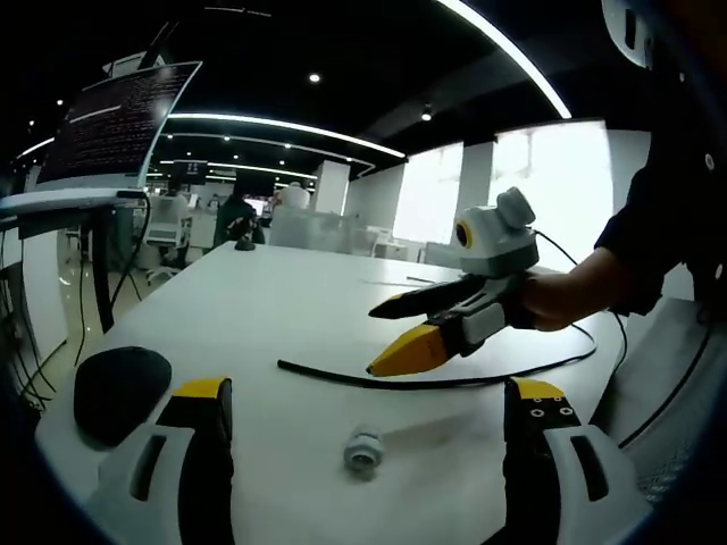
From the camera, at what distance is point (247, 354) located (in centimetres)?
21.3

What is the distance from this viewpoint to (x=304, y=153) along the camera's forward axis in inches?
233.07

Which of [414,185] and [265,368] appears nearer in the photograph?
[265,368]

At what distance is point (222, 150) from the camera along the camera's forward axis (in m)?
5.033

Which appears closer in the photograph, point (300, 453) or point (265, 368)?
point (300, 453)

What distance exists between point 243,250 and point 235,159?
628.4 centimetres

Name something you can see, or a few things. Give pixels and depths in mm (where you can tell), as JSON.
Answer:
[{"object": "cable", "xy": [342, 378]}, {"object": "gland", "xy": [360, 450], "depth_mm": 113}]

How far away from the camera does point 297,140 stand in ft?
15.756

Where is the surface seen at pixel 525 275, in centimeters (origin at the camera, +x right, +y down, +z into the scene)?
(13.8, 0.0, 17.8)

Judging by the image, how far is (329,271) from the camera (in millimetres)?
732

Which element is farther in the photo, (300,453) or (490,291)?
(490,291)

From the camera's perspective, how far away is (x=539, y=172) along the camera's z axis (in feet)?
7.127

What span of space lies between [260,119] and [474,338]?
195.31 inches

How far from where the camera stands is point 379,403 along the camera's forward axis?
183mm

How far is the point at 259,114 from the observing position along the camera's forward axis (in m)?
3.486

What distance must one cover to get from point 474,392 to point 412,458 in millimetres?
116

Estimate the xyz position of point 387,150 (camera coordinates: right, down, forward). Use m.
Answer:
(0.435, -2.625, 4.582)

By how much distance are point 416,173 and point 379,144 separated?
99.6 cm
